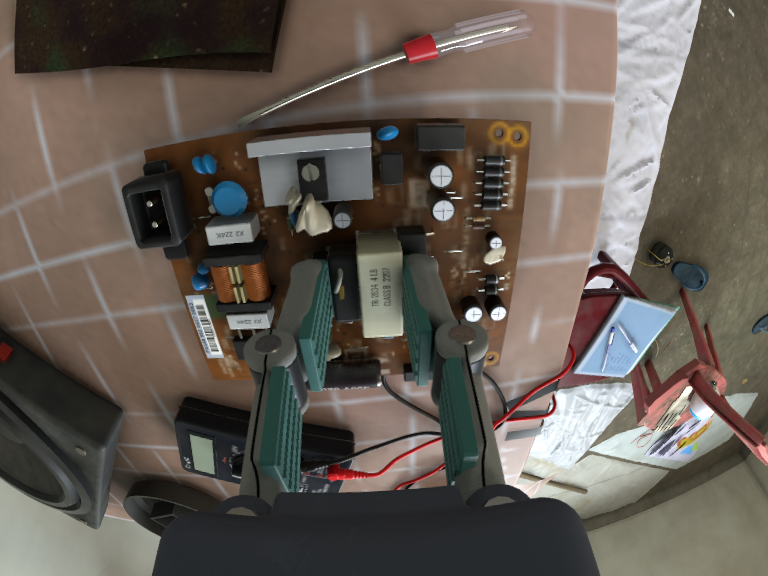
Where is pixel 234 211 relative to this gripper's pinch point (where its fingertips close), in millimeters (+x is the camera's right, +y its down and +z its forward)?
(-49, -35, -4)

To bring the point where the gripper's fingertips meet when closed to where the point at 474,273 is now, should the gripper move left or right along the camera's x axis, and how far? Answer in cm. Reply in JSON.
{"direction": "right", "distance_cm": 4.5}

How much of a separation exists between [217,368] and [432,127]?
152 millimetres

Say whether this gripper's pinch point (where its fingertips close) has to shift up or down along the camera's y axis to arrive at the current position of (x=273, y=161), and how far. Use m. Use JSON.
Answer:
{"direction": "up", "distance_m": 0.052}

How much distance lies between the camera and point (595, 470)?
5.736 ft

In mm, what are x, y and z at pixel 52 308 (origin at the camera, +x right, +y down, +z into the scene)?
(-229, 14, 194)

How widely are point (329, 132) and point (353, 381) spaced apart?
107 millimetres

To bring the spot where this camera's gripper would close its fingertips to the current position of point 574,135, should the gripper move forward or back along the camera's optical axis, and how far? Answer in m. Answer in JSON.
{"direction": "forward", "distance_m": 0.025}

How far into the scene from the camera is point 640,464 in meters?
1.817

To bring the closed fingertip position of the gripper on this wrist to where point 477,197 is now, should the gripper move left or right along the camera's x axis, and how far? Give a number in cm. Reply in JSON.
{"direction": "right", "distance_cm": 4.3}

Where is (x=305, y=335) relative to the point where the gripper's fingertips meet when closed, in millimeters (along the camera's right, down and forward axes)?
(-16, 7, -30)

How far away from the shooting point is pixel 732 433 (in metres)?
1.872

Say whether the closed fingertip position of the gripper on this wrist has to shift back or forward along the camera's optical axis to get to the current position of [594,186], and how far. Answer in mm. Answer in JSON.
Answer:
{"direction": "forward", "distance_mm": 39}

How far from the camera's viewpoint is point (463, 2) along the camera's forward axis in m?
0.129

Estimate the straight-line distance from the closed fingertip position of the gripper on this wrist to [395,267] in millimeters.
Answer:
17

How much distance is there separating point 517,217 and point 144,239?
149 mm

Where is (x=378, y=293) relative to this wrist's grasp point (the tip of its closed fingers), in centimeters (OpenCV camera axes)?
(0.4, -0.5, 0.4)

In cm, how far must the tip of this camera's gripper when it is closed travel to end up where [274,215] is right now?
5.0

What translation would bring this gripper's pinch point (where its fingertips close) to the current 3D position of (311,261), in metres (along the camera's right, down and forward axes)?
(-0.020, -0.016, 0.001)

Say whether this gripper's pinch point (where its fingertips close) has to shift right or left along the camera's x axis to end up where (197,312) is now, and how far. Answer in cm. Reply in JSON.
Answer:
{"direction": "left", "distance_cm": 8.0}
